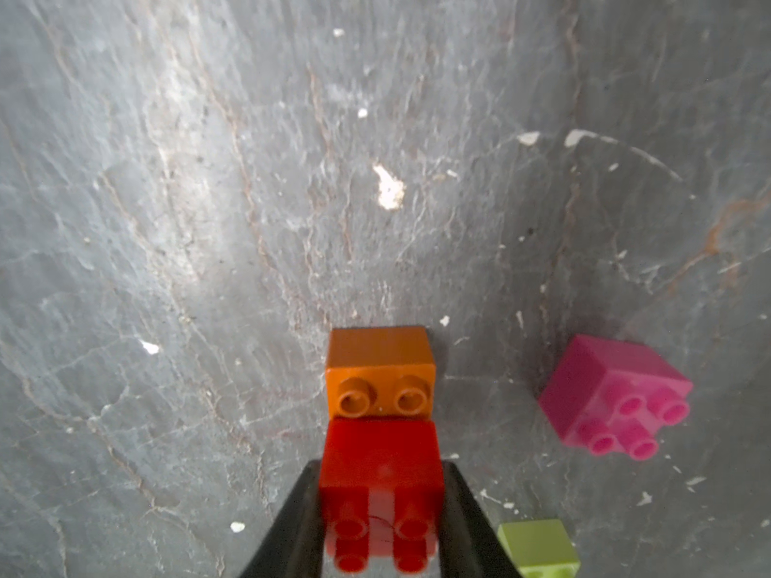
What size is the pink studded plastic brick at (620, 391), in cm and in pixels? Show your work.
True span ≈ 4.1 cm
Edges: (587, 449), (647, 347)
Apparent span = √((647 − 587)² + (449 − 347)²) = 118 px
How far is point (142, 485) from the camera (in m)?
0.136
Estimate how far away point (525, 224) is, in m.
0.096
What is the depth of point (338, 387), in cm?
9.3
